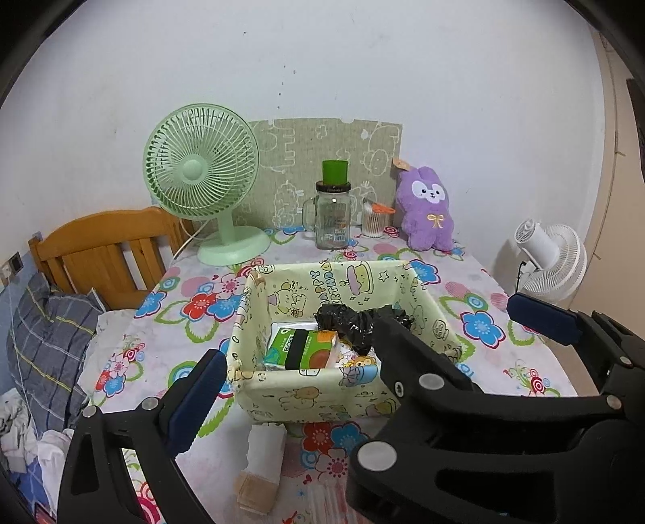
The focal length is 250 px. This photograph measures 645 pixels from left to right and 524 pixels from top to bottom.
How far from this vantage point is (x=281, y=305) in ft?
1.044

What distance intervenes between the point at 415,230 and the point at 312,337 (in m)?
0.392

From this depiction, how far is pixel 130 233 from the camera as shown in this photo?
570 mm

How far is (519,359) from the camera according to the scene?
276mm

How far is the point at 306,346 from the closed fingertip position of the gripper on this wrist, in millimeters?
132

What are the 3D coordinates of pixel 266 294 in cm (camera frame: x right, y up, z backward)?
(-7.4, -1.5, -30.6)

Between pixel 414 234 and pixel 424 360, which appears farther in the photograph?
pixel 414 234

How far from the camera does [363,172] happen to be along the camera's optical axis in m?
0.588

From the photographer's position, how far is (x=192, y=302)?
0.391 m

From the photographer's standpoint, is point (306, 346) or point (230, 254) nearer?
point (306, 346)

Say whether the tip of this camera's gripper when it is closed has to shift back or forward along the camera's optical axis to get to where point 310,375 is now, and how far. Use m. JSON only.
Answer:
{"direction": "forward", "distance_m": 0.039}

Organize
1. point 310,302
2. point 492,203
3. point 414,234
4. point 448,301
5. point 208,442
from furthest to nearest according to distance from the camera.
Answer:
point 492,203, point 414,234, point 448,301, point 310,302, point 208,442

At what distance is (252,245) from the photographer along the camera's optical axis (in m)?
0.526

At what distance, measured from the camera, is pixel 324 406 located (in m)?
0.198

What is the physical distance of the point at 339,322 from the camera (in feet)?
0.848

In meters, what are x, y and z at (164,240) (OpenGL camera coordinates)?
(-0.482, 0.127, -0.625)

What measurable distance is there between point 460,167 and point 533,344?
51.9 centimetres

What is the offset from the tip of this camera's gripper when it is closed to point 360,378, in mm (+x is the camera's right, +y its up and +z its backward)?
(27, -38, -45)

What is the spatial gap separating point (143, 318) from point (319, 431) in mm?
350

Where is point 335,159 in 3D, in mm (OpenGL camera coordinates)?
(26, 307, -565)

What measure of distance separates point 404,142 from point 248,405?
2.120ft

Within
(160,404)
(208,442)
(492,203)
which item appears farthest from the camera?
(492,203)

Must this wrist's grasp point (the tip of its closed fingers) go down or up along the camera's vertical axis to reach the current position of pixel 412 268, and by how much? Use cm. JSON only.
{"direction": "up", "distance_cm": 5.2}

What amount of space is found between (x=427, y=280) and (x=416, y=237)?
0.134m

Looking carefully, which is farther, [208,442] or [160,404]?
[208,442]

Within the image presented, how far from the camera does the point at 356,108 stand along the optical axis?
0.491 meters

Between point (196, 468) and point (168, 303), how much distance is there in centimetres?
30.3
